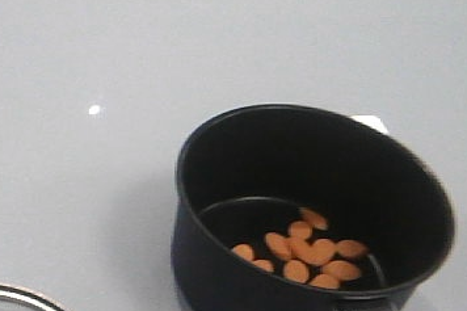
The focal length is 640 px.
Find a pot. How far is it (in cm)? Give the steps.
Pixel: (255, 303)
Edge pixels: (177, 214), (444, 259)
Apparent span = sqrt((444 - 177)**2 + (259 - 214)**2) = 271 px
Actual span ~ 15.0 cm
Depth = focal length * actual span / apparent span = 640 * 15.0 / 271 = 35.4 cm
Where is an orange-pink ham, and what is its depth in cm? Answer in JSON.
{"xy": [306, 249], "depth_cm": 47.3}
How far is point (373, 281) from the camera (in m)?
0.456
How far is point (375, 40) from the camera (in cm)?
71.5
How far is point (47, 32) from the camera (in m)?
0.658
